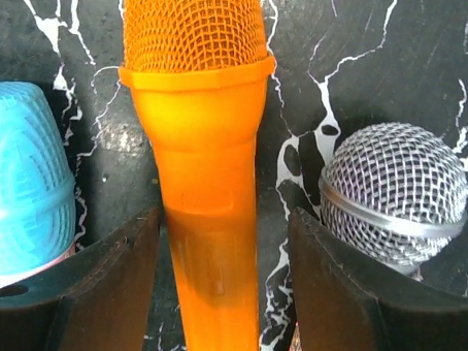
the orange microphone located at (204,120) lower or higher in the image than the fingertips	higher
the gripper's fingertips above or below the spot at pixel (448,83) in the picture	below
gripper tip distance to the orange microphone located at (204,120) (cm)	5
